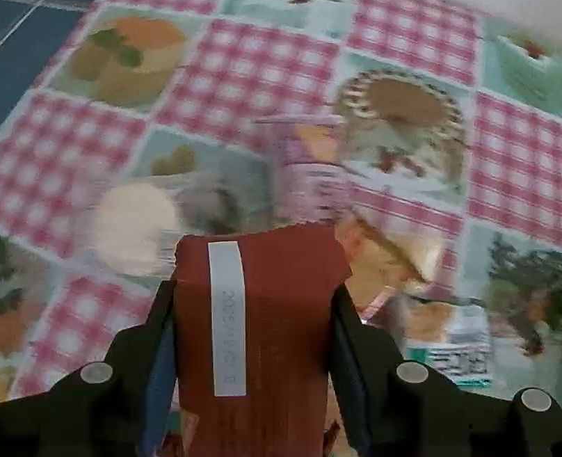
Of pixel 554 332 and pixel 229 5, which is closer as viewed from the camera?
pixel 554 332

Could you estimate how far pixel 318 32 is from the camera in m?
0.336

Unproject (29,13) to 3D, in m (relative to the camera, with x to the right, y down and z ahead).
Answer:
(-0.270, -0.227, 0.360)

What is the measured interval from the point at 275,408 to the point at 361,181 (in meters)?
0.217

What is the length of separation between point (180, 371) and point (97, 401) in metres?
0.032

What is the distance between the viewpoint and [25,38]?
34.4cm

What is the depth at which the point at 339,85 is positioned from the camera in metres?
0.323

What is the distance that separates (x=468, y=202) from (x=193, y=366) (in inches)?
9.96

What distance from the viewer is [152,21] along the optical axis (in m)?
0.345

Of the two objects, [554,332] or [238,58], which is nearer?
[554,332]

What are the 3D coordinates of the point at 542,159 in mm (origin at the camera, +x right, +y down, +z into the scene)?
(219, -51, 305)

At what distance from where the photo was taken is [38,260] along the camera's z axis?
0.258 metres

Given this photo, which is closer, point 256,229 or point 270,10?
point 256,229

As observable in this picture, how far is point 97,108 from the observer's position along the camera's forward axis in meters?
0.309

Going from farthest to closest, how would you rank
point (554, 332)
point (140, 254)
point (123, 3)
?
point (123, 3)
point (554, 332)
point (140, 254)

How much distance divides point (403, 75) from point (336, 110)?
0.069m

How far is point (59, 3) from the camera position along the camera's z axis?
1.199ft

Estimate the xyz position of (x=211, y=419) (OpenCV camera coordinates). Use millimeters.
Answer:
(-16, 47, 98)

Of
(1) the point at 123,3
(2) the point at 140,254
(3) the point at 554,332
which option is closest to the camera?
(2) the point at 140,254

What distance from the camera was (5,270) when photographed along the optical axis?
252 millimetres

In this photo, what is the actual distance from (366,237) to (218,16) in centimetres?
24.8

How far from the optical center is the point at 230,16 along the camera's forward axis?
1.126ft

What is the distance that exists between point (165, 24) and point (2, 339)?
294 mm
